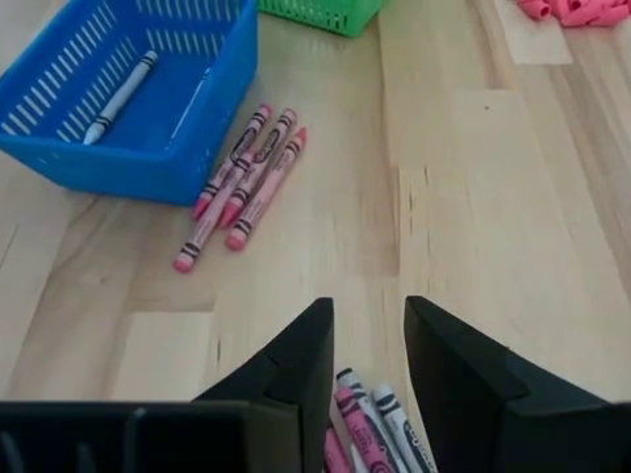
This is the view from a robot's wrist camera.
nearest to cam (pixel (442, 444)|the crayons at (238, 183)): Pixel (442, 444)
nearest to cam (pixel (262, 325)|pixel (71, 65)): Pixel (262, 325)
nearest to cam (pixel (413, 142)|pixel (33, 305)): Pixel (33, 305)
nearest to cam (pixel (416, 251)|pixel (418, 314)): Pixel (418, 314)
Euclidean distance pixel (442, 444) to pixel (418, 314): 1.0 inches
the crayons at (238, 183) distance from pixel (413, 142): 4.3 inches
